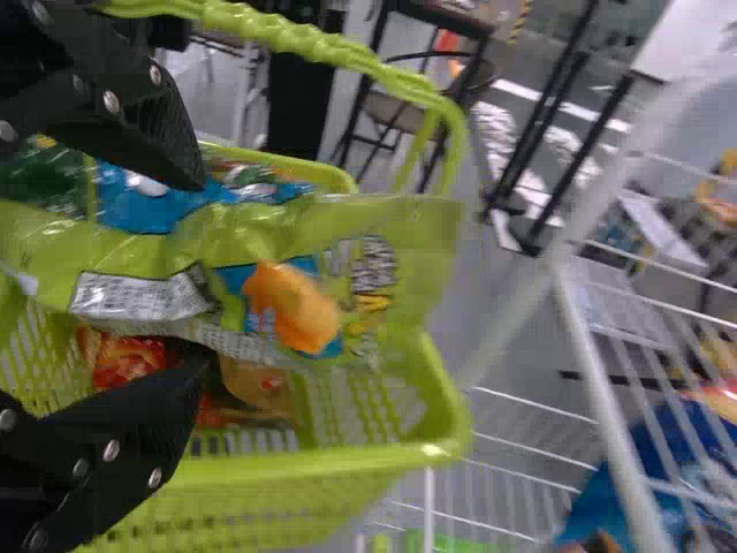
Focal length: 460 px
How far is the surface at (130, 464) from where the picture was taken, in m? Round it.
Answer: 0.12 meters
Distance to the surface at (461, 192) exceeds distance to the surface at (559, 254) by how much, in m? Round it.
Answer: 2.37 meters
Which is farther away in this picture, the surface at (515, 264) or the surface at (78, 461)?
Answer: the surface at (515, 264)
